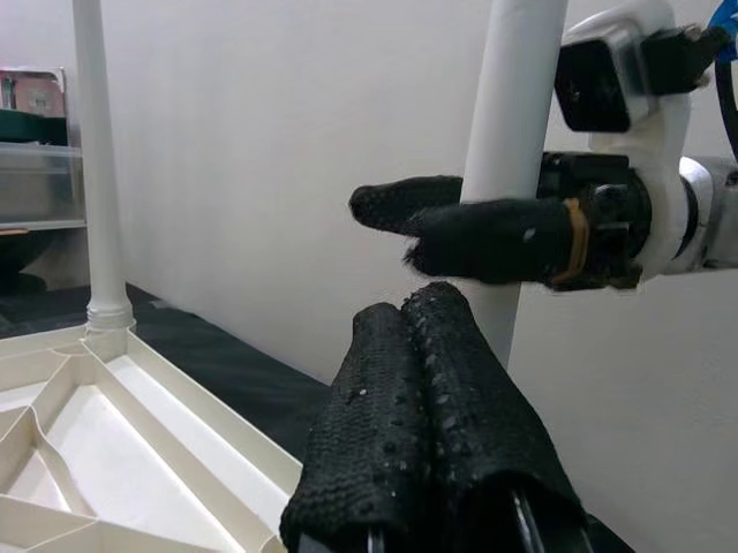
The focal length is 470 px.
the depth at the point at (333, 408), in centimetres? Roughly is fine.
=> 6 cm
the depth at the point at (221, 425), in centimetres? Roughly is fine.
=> 42 cm
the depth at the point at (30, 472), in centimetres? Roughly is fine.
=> 36 cm
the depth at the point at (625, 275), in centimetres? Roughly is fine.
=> 20 cm
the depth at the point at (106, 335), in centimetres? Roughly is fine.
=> 53 cm
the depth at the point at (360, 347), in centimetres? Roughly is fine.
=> 8 cm
